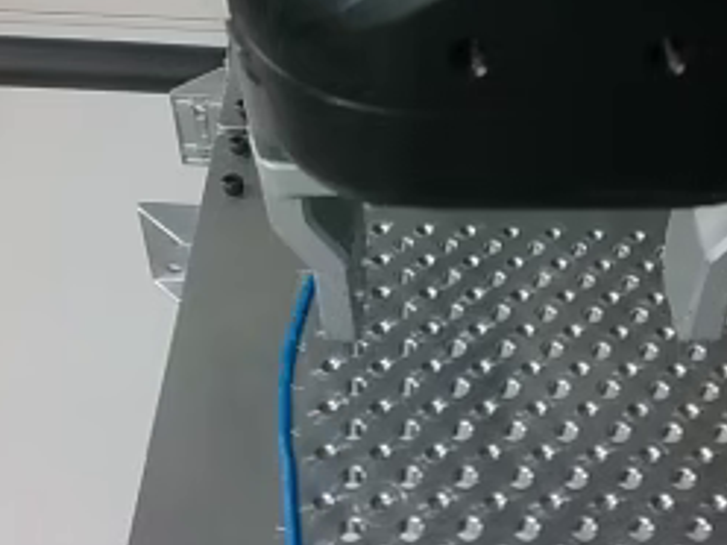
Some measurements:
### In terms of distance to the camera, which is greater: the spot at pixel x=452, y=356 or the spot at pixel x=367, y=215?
spot at pixel x=367, y=215

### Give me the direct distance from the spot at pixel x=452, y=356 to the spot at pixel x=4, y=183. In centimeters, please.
29.0

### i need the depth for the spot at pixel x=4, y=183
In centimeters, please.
51.3

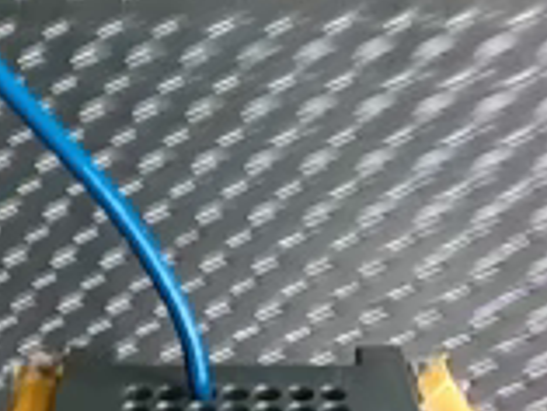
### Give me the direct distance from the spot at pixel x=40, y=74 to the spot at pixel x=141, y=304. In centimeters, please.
9.7

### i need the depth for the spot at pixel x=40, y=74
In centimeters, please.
37.8

